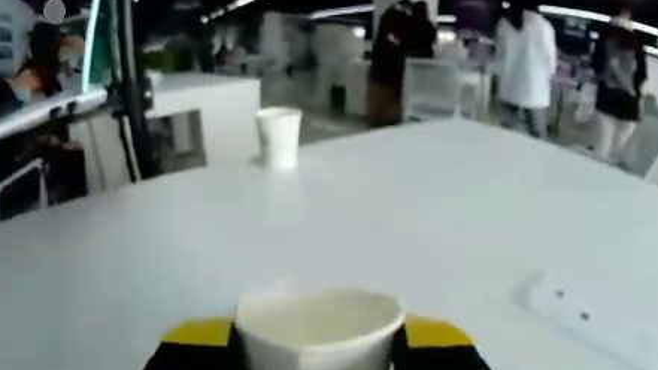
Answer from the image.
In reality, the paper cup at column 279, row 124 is 0.055 m wide.
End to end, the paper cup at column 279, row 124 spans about 0.090 m.
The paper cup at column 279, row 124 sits 0.451 m from the camera.
